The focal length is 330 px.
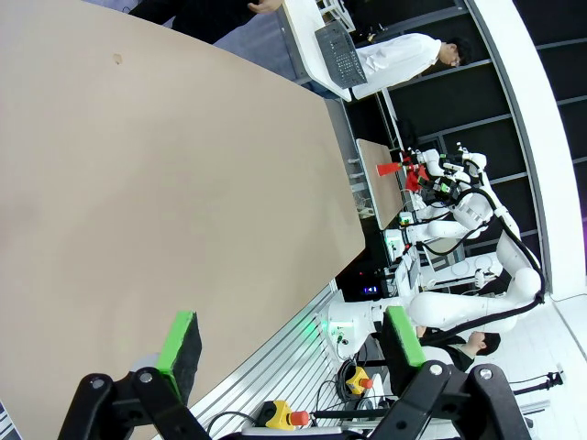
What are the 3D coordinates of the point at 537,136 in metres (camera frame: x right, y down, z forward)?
(3.206, -1.172, 3.418)

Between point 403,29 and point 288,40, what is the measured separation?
376.9 centimetres

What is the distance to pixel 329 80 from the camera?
140.1 cm

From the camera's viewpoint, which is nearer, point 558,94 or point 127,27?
point 127,27

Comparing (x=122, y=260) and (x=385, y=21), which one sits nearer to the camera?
(x=122, y=260)

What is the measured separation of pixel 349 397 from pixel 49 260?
111.4 centimetres

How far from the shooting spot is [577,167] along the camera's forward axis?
3213 mm

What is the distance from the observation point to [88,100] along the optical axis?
343 mm

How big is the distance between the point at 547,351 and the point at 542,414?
135.7cm

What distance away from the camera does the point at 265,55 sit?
103.49 inches

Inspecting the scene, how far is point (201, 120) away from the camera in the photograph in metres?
0.539

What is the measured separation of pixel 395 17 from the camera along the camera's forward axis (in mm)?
3933

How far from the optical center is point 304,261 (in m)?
0.766

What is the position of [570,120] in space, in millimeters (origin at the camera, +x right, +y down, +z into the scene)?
(3652, -1377, 3096)

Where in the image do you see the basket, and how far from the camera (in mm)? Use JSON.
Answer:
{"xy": [338, 55], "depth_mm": 1397}

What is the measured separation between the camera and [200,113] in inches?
21.29

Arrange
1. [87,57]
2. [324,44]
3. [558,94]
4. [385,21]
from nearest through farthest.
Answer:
[87,57] < [324,44] < [558,94] < [385,21]

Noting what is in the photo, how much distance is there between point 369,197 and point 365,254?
0.377 meters
